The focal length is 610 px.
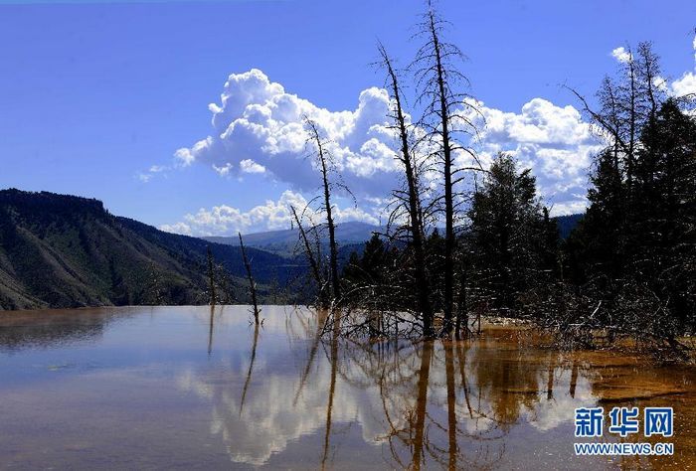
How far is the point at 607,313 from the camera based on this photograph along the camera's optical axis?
13.8 meters

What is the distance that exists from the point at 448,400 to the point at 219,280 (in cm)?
2592

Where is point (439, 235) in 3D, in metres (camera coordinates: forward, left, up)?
(17.64, -2.68, 0.01)

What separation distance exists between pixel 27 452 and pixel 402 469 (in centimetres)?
365

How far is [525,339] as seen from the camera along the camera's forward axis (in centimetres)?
1602

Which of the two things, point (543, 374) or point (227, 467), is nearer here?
point (227, 467)

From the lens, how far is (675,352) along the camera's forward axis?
38.2 feet

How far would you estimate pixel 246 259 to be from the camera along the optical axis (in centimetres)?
2298

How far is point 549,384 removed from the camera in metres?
9.48

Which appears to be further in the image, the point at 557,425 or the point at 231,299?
the point at 231,299

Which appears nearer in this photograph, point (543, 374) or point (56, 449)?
point (56, 449)

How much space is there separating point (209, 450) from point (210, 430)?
772mm

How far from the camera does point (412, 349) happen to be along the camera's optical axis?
13.9 m

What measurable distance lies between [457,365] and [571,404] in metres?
3.57

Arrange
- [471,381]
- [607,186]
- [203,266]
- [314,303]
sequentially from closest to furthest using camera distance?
[471,381] → [607,186] → [314,303] → [203,266]

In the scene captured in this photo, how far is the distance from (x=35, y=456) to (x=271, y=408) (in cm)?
290

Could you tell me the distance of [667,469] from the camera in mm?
5383

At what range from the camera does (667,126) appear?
1692cm

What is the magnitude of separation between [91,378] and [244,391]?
2.85 meters

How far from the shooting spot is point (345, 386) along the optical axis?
9.56m

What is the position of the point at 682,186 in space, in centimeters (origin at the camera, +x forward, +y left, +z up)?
(1638, -904, 133)

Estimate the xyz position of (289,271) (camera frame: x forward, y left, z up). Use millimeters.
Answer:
(24703, 2370, -1479)

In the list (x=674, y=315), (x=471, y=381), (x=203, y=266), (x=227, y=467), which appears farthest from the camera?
(x=203, y=266)
